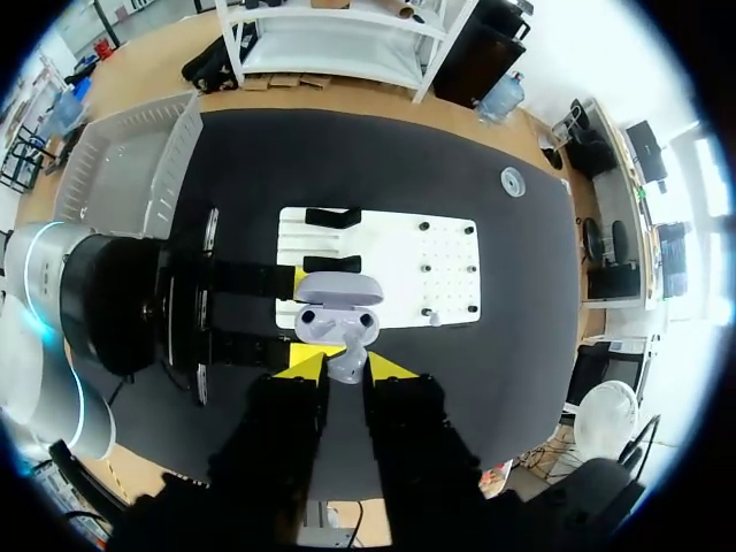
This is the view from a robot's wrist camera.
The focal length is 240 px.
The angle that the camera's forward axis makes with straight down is 13°.
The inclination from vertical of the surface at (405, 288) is 90°.
